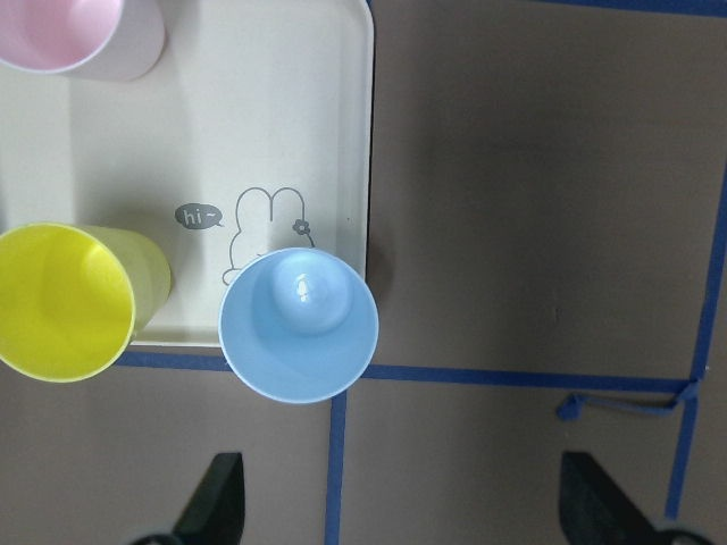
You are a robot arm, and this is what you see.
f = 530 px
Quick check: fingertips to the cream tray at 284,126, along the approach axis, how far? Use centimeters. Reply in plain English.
Approximately 16.7 centimeters.
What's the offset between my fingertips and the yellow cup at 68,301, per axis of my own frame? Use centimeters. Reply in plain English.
It needs 18.1 centimeters to the left, 2.7 centimeters up and 13.8 centimeters forward.
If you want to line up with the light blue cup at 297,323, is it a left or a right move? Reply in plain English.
The answer is left.
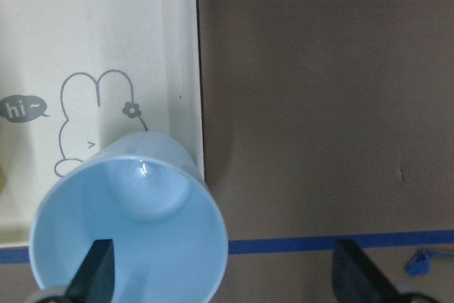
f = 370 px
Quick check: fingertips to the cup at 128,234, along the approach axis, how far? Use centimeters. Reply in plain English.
Approximately 4.5 centimeters.
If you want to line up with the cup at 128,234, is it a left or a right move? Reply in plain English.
The answer is left.
